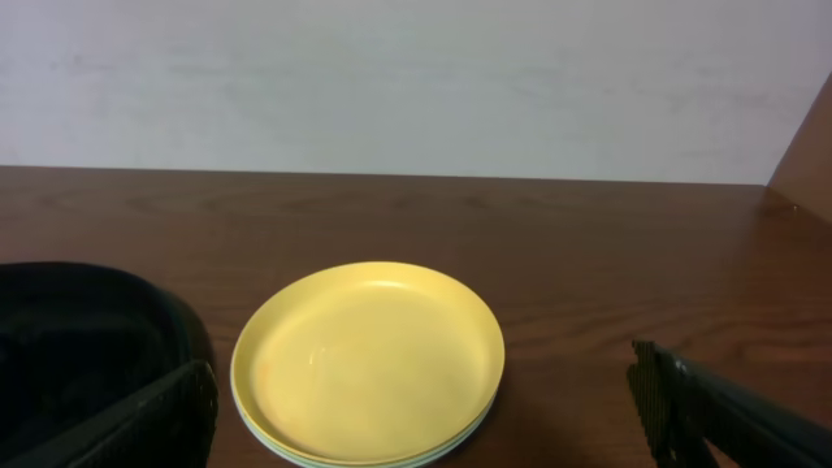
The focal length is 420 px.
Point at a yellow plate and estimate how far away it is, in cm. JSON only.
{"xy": [368, 359], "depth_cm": 30.9}
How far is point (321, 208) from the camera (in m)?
0.52
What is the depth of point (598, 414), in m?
0.28
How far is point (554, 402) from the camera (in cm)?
28.9
